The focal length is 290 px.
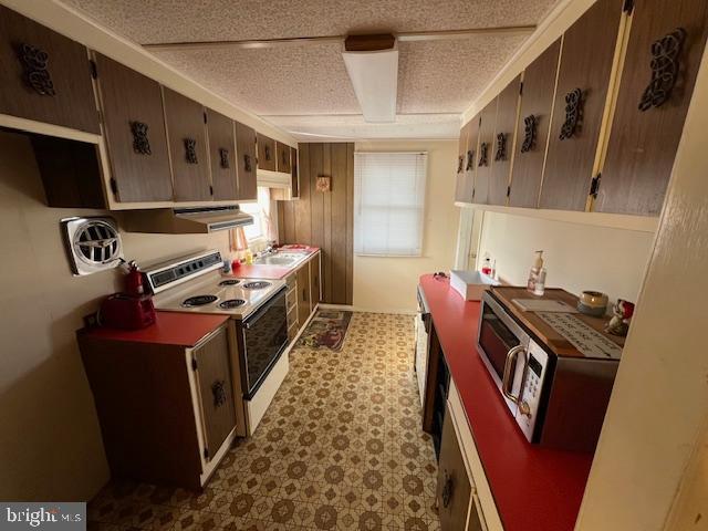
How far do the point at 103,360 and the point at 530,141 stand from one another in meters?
2.31

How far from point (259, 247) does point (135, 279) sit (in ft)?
6.30

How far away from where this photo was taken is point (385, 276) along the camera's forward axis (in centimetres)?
410

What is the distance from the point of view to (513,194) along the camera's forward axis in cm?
136

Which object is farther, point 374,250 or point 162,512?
point 374,250

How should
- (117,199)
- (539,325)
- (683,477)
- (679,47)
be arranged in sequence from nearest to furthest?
1. (683,477)
2. (679,47)
3. (539,325)
4. (117,199)

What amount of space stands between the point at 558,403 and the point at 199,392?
1.64 m

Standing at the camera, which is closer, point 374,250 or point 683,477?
point 683,477

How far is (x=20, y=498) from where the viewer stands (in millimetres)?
1284

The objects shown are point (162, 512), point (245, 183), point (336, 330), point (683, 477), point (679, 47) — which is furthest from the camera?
point (336, 330)

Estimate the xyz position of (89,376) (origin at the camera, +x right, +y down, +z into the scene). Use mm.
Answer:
(-1430, 600, 1541)

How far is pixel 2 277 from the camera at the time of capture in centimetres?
118

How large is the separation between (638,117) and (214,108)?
2.23 m

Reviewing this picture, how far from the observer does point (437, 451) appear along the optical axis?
1.95 metres

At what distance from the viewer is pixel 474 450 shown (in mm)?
999

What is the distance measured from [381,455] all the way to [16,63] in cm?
253

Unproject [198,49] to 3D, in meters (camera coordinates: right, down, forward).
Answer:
(-0.75, -1.05, 1.38)

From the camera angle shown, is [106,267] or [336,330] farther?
[336,330]

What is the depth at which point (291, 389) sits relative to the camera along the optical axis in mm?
2543

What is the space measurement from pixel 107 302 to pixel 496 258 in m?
2.81

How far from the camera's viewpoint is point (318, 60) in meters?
1.49

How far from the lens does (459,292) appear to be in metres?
2.31

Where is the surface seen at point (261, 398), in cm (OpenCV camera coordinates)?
(-70, 101, 216)
